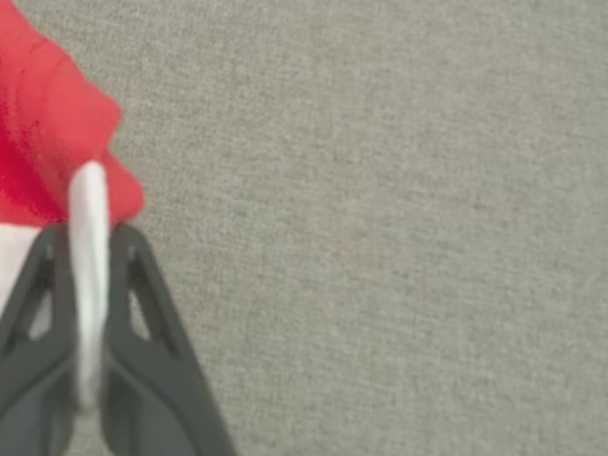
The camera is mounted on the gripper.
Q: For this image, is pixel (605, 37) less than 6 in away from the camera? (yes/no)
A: no
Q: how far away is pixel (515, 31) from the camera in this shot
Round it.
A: about 31 cm
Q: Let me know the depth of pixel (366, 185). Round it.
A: about 25 cm
